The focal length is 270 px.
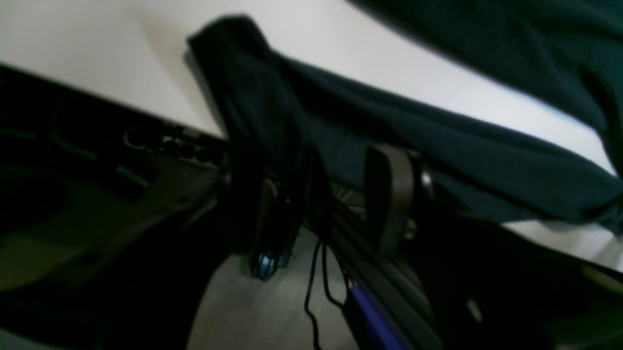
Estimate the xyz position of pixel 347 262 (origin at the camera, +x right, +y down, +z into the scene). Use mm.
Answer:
(48, 132, 408)

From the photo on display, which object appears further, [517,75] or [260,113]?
[517,75]

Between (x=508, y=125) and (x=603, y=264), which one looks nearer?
(x=508, y=125)

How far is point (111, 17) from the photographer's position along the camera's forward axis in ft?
0.304

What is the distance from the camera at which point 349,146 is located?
124mm

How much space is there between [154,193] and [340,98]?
31.56 inches

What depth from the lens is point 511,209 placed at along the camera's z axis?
6.80 inches

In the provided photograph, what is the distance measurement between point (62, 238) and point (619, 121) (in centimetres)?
109.4

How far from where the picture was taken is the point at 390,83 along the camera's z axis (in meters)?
0.134

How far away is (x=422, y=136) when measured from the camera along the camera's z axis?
137 millimetres

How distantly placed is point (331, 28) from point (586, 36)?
0.172 m

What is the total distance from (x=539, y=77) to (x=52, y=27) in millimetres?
238

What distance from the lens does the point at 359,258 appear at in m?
0.380

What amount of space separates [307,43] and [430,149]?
0.267 feet

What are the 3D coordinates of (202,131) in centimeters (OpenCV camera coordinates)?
(-4.8, -1.9, 11.1)

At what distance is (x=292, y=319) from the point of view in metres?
1.027

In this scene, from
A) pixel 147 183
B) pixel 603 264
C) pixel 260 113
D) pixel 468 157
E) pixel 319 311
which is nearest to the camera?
pixel 260 113

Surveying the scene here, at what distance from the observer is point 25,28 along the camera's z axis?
3.39 inches

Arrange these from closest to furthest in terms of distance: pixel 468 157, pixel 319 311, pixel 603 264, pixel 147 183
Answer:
pixel 468 157 < pixel 603 264 < pixel 147 183 < pixel 319 311

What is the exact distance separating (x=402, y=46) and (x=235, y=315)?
3.441 ft

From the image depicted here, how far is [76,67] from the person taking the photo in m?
0.093

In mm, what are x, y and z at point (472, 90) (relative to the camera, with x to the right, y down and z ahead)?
(90, -50, 151)

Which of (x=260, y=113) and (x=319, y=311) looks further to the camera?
(x=319, y=311)
